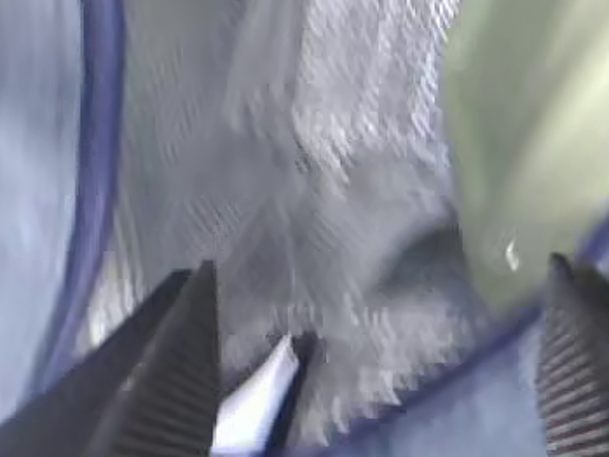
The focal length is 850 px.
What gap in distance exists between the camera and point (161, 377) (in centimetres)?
9.6

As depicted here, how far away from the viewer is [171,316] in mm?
101

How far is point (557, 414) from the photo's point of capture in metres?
0.109

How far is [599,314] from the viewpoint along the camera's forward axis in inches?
3.80

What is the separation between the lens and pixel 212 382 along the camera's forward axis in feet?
0.386

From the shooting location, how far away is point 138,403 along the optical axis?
8.8cm

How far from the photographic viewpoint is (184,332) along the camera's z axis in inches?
4.04
